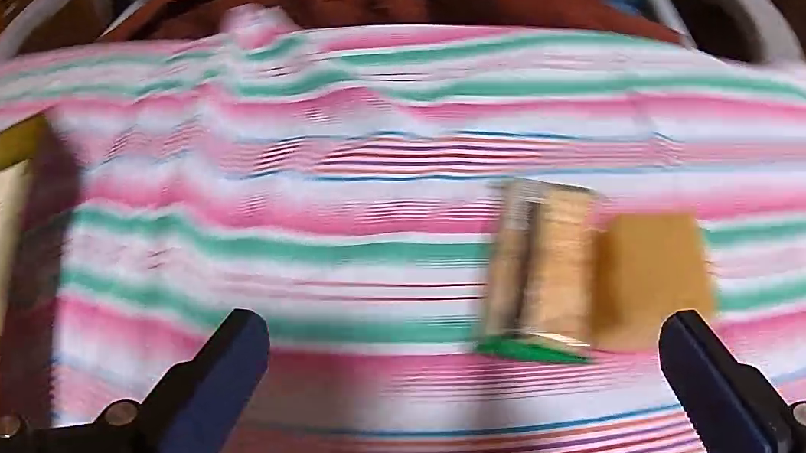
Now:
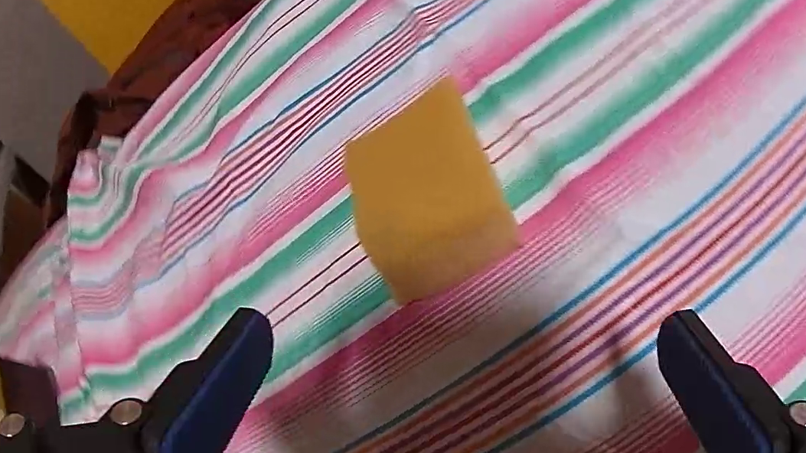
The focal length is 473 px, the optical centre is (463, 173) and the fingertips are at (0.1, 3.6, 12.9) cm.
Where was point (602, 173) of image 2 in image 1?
[744, 329]
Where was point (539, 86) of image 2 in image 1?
[725, 250]
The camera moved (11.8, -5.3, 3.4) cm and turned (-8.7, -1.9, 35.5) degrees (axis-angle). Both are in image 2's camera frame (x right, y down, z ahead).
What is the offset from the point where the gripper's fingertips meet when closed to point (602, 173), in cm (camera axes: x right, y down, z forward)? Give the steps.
Match in image 1: (744, 329)
Lens distortion: too large to triangulate
Estimated depth ≈ 18.0 cm
Right of the camera ≈ 5.5 cm
Down from the camera ≈ 0.0 cm
Offset = (right, down, depth) - fingertips = (5.5, 0.0, 18.0) - (0.1, 3.6, 12.9) = (5.4, -3.6, 5.1) cm
Between the fingers? no
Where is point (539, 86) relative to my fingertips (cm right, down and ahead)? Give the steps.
Match in image 1: (725, 250)
Lens distortion: too large to triangulate
Estimated depth ≈ 20.8 cm
Right of the camera = (x - centre x) × depth / focal length = (539 - 463) × 20.8 / 473 = 3.3 cm
Down from the camera = (y - centre y) × depth / focal length = (86 - 173) × 20.8 / 473 = -3.8 cm
Offset = (right, down, depth) - fingertips = (3.3, -3.8, 20.8) - (0.1, 3.6, 12.9) = (3.2, -7.4, 7.9) cm
Between the fingers? no
